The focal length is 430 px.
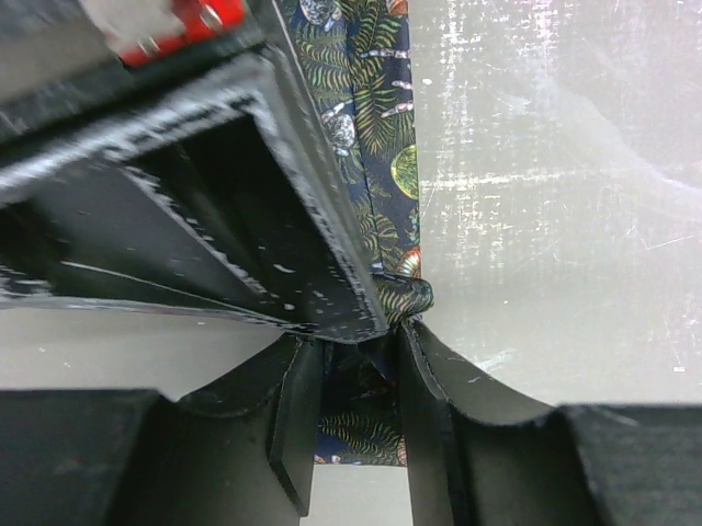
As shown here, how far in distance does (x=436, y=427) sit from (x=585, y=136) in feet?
0.41

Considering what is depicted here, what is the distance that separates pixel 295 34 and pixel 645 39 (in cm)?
11.5

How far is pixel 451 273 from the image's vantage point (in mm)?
155

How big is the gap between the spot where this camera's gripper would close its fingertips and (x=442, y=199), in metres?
0.05

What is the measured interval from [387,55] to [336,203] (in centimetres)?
7.8

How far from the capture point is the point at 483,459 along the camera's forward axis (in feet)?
0.16

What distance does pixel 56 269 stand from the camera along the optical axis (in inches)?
3.14

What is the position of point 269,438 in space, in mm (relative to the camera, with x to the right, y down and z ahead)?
(-13, 25, 62)

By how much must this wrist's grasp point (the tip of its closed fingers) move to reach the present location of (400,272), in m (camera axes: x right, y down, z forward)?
(0.015, -0.016, 0.001)

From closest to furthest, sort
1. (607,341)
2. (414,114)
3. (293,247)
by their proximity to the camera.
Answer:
1. (293,247)
2. (414,114)
3. (607,341)

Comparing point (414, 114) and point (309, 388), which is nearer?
point (309, 388)

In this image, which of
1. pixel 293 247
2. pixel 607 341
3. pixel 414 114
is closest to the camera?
pixel 293 247

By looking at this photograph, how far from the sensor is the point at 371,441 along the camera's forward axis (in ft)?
0.49

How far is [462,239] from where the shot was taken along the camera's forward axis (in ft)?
0.50

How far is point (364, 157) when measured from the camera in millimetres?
139

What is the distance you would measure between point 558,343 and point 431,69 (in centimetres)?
10.9

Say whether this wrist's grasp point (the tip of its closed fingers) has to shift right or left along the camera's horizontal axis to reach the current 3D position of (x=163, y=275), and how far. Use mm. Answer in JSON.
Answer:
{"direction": "left", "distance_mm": 40}

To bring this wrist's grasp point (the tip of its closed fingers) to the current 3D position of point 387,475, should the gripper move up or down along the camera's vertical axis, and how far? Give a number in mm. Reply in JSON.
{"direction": "down", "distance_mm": 65}

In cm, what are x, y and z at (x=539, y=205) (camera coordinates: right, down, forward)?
(6.4, -2.1, 15.0)

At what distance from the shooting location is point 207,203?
73 mm

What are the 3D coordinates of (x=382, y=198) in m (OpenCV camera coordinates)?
(0.009, -0.022, 0.143)

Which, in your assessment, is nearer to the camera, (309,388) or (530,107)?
(309,388)

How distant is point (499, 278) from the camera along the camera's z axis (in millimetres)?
155

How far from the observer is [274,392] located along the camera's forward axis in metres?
0.08

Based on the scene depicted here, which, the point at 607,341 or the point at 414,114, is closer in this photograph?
the point at 414,114

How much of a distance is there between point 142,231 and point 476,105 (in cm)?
11.5

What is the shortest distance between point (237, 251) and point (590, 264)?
0.13m
